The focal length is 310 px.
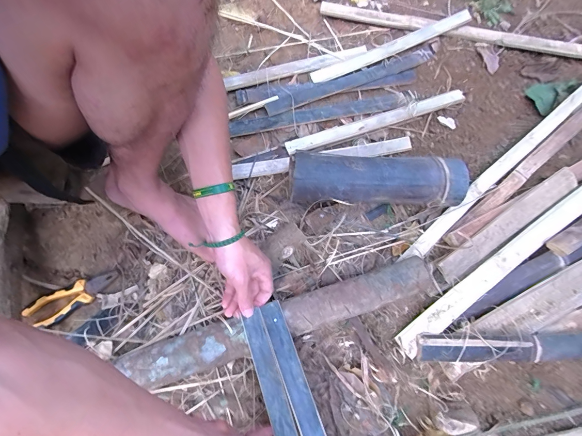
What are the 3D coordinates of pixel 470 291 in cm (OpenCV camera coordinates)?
(31.2, 12.8, 55.4)

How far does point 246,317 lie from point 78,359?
8.26 inches

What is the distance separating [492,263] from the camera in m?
0.57

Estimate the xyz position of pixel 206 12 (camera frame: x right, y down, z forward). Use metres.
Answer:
(-0.054, -0.130, 0.195)

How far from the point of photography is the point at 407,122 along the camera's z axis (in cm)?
66.0

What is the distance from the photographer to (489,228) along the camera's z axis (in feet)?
1.90

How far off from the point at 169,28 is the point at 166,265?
43.1cm

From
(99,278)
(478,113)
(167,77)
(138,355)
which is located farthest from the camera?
(478,113)

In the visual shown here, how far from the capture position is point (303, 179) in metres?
0.53

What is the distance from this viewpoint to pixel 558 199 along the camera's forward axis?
60.2cm

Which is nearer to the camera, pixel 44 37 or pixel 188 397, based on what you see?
pixel 44 37

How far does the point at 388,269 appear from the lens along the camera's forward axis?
20.74 inches

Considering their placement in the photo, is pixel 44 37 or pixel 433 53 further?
pixel 433 53

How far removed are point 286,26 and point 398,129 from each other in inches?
14.61

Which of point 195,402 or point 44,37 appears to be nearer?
point 44,37

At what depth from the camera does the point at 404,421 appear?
486 mm

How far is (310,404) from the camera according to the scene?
1.402 feet

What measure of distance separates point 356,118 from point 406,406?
1.795ft

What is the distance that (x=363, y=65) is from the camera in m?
0.72

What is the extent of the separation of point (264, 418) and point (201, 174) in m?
0.39

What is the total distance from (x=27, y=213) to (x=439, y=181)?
738 mm

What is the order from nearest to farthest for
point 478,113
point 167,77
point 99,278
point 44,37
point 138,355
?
1. point 44,37
2. point 167,77
3. point 138,355
4. point 99,278
5. point 478,113

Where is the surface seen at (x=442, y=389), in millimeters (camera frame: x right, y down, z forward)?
(250, 284, 523)
